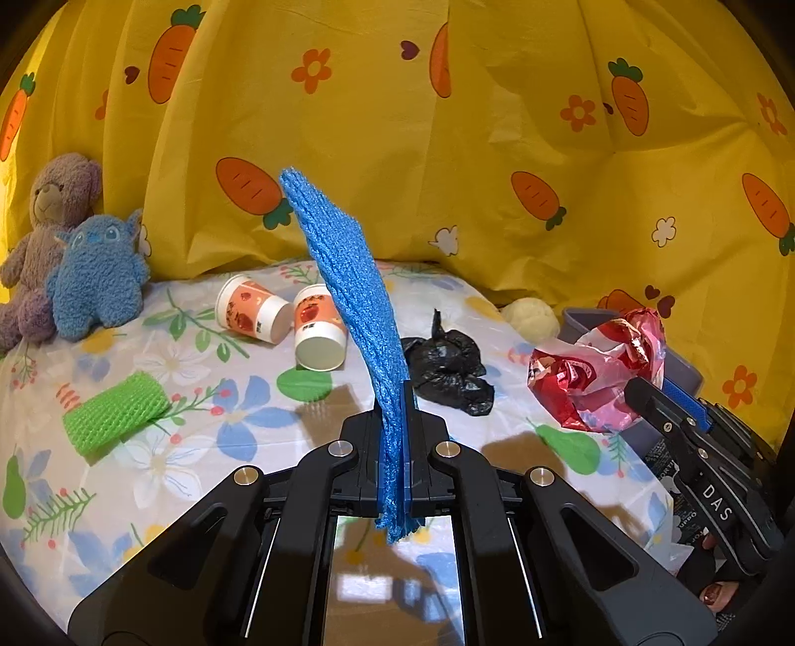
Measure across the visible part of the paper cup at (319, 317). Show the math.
Real size ≈ 10.0 cm
Endpoints: (319, 283), (321, 370)
Size in pixels = √((321 − 319)² + (370 − 283)²) = 87 px
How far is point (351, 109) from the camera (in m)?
0.366
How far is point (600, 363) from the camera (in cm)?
14.1
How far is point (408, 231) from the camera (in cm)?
48.3
